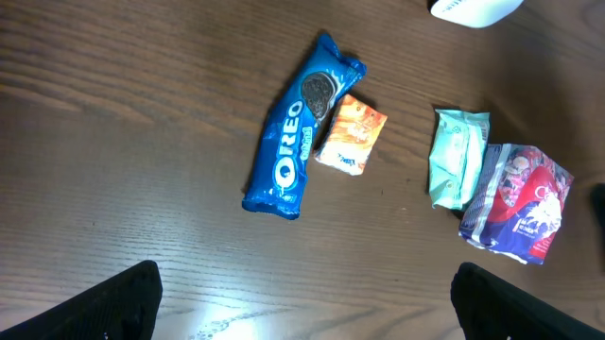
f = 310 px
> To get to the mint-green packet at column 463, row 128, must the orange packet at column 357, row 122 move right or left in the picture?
right
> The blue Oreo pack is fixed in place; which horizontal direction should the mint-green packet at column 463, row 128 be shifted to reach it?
left
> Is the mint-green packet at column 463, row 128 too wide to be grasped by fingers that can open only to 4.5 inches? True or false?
false
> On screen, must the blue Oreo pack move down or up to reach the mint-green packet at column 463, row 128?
down
